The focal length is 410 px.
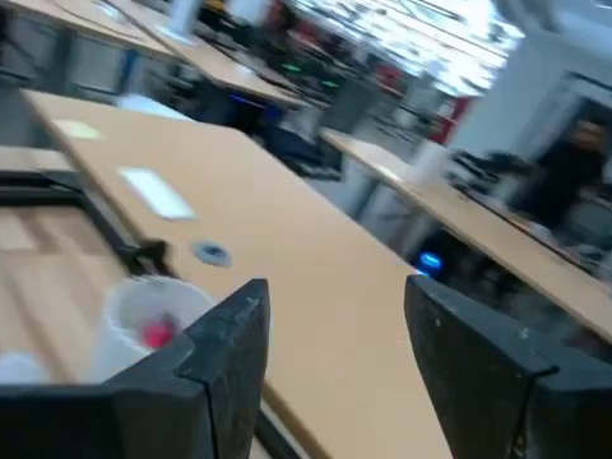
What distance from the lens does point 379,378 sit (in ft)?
2.221

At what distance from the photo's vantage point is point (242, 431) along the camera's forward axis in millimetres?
85

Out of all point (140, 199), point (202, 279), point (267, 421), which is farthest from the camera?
point (140, 199)

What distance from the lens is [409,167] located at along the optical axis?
2761mm

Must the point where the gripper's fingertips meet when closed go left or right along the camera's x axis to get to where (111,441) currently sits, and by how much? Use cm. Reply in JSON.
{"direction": "left", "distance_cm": 2.5}

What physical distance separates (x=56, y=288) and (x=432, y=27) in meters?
4.965

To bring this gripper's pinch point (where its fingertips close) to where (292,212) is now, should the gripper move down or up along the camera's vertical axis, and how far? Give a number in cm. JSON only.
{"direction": "up", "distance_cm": 6.4}

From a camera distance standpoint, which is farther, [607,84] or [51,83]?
[607,84]

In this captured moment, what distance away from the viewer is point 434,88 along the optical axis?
4.350m

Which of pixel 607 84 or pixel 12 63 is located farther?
pixel 607 84

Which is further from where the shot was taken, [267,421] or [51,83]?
[51,83]

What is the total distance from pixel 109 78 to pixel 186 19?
1.057 meters

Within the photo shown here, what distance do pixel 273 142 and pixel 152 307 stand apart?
101.41 inches

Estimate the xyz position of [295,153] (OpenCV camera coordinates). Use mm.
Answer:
(-77, -530, 2874)

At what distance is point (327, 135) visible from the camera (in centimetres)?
254.9

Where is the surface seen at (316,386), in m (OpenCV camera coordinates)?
(0.015, 0.225, 0.589)

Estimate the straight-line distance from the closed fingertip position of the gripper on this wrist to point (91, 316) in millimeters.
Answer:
480

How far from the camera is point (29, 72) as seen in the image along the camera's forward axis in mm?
2853

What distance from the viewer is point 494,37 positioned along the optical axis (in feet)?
14.277

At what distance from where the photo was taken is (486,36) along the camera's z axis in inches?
172.73

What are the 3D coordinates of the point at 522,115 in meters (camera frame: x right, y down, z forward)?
(2.105, -1.113, 4.030)

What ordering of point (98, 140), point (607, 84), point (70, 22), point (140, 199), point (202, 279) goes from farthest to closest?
point (607, 84) > point (70, 22) > point (98, 140) > point (140, 199) > point (202, 279)

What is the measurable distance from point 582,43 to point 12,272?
15.789 ft

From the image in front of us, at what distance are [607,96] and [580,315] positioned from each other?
294.5 cm

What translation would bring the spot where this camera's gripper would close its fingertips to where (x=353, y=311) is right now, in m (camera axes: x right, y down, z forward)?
(0.086, 0.145, 0.710)

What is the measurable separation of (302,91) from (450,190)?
143.0 cm

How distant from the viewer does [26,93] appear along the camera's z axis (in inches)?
36.78
